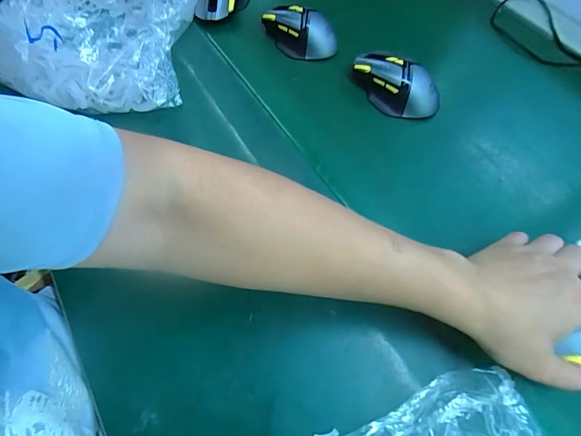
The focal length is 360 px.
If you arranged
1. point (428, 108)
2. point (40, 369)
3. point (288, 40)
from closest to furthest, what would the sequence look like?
1. point (40, 369)
2. point (428, 108)
3. point (288, 40)

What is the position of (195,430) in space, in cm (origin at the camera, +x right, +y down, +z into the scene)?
(-8.1, 17.7, 30.8)

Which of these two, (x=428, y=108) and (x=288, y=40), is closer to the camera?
(x=428, y=108)

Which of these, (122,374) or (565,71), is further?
(565,71)

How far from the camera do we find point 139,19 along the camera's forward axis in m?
0.503

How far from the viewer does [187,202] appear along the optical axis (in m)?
0.217

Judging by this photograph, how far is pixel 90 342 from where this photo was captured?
1.081ft

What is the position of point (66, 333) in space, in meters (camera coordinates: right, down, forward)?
(-0.209, 0.106, 0.326)

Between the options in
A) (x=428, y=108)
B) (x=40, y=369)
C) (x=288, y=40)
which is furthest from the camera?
(x=288, y=40)

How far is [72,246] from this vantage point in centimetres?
18.1

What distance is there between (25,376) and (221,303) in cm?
17.1

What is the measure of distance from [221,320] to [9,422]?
17.8cm

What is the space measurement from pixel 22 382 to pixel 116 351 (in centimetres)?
7.3

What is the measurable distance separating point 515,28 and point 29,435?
73.4 cm

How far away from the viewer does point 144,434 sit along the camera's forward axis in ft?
1.009

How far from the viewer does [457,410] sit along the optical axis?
308 mm

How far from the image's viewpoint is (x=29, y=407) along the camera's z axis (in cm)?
28.1

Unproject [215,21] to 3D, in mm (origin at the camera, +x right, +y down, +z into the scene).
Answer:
(-113, -293, 520)

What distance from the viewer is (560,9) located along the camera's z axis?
542 millimetres

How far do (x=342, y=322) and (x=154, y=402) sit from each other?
182 millimetres

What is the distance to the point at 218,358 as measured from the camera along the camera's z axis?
335mm

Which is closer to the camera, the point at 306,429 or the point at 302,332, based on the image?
the point at 306,429

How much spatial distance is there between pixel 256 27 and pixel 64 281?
17.18 inches
